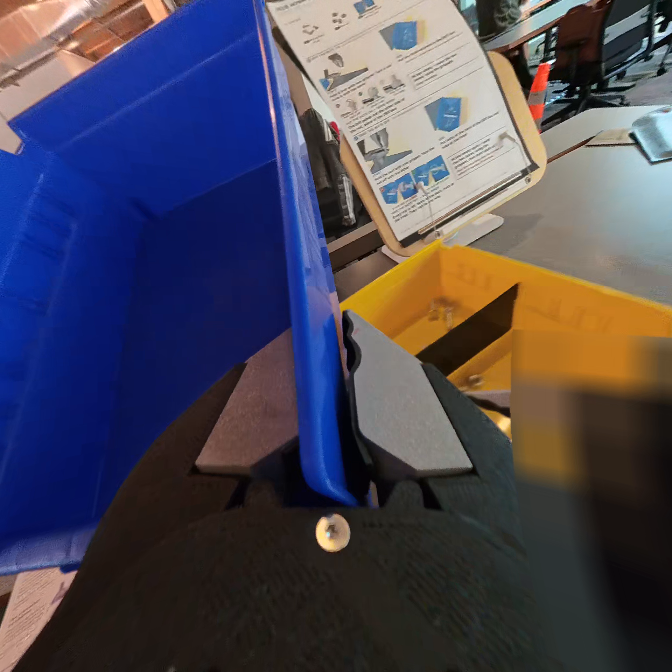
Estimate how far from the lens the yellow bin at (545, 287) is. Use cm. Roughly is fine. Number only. 31
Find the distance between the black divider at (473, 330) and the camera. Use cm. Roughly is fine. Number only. 35
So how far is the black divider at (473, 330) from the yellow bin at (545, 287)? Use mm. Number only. 87
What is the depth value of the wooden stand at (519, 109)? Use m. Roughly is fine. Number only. 0.49
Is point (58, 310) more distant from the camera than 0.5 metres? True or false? False.
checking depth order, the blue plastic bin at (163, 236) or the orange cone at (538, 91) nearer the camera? blue plastic bin
